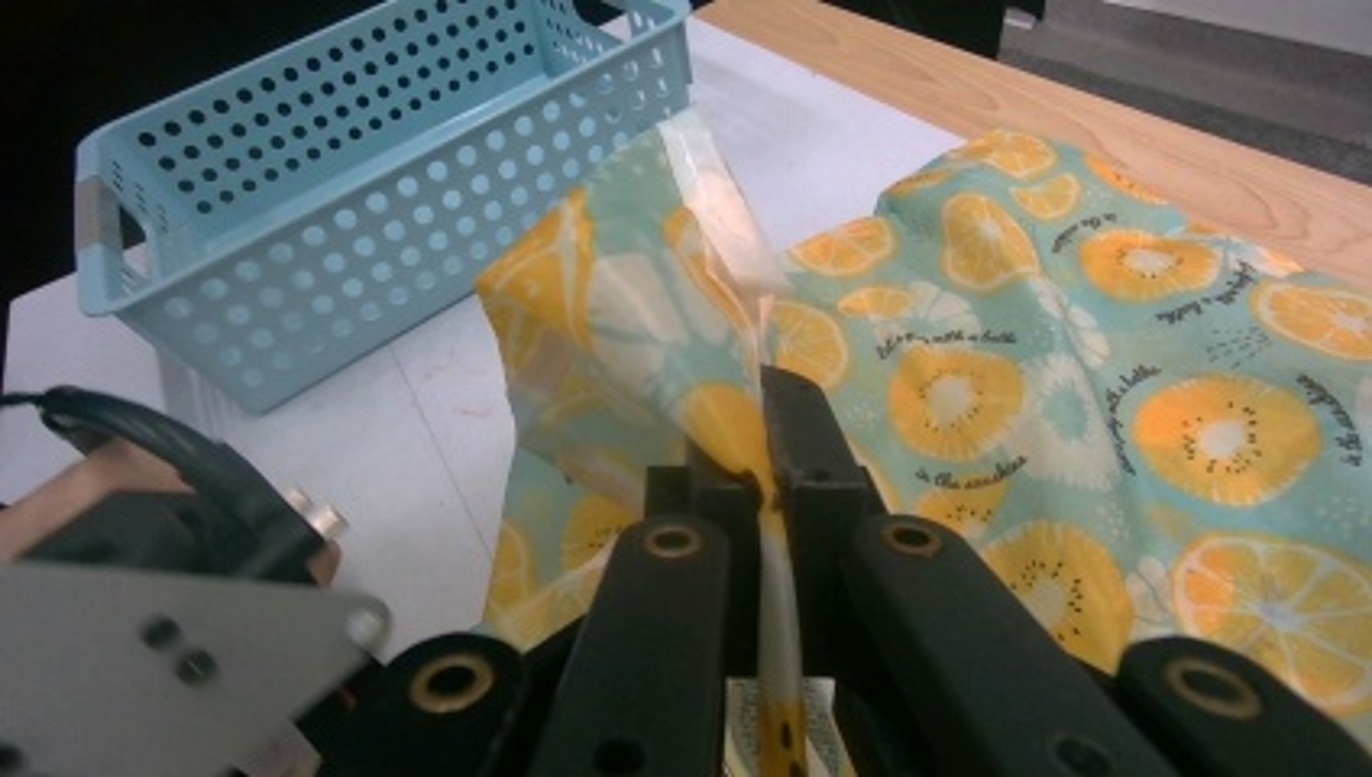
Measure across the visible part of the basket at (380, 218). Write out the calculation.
Physical span ≈ 28.0 cm
Opposite edges: (85, 312), (683, 49)
Span in pixels = √((683 − 85)² + (312 − 49)²) = 653 px
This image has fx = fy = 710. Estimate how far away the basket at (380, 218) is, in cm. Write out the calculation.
Distance = focal length × physical span / span in pixels = 710 × 28.0 / 653 = 30.4 cm
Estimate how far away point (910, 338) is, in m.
0.26
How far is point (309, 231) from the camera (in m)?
0.29
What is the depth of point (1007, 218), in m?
0.28
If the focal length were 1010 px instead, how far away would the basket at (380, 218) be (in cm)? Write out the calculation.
Distance = focal length × physical span / span in pixels = 1010 × 28.0 / 653 = 43.3 cm
